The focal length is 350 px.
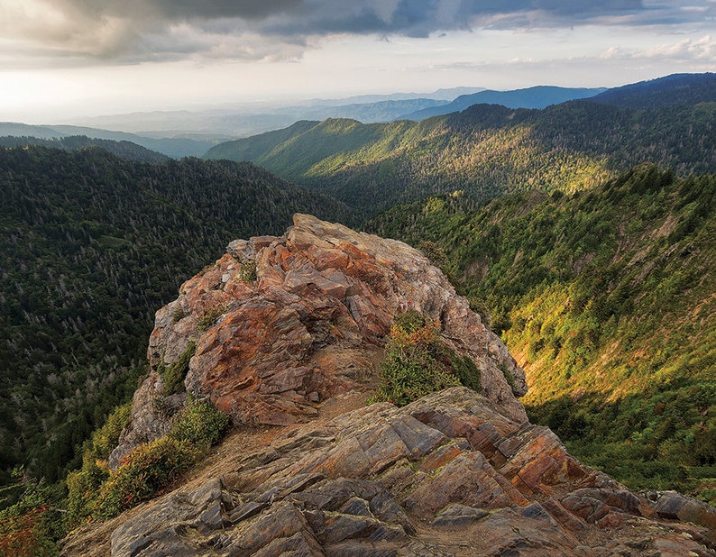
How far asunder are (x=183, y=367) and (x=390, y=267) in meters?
24.2

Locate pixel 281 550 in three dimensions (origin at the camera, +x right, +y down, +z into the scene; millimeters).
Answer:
(-2313, 8252, 10625)

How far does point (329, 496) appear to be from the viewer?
12.9 m

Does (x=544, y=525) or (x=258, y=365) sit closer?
(x=544, y=525)

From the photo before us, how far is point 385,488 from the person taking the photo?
13367mm

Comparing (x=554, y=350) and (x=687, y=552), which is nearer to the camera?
(x=687, y=552)

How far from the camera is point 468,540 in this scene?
11484mm

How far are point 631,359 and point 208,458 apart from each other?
6113 cm

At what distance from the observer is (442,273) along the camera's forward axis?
177 feet

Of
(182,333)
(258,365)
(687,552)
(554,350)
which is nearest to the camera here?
(687,552)

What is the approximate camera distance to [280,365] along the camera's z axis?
24750 mm

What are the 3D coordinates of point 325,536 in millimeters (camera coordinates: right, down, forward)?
(-1050, 8470, 11477)

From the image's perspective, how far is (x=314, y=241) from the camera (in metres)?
40.1

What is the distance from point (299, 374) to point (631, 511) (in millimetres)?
18380

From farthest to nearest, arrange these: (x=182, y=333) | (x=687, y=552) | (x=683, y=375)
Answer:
(x=683, y=375) > (x=182, y=333) > (x=687, y=552)

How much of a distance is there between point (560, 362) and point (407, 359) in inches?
2369

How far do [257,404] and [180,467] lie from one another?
5.24m

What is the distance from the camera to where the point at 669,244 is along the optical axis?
2496 inches

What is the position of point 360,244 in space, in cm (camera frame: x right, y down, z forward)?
(28, -423, 4378)

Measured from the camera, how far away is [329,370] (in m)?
25.5

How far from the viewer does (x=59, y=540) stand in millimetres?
16344

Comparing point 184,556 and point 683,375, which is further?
point 683,375

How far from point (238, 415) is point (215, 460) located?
318cm
